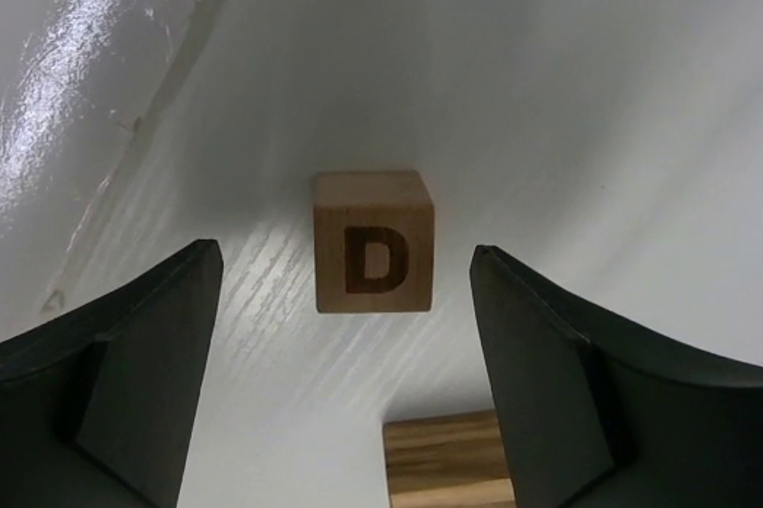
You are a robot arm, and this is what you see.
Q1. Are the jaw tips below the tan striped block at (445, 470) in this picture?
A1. no

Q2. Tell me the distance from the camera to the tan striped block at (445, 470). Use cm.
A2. 17.1

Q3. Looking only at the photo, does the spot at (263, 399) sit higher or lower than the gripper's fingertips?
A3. lower

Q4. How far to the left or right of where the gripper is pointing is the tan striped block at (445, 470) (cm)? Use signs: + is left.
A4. -3.1

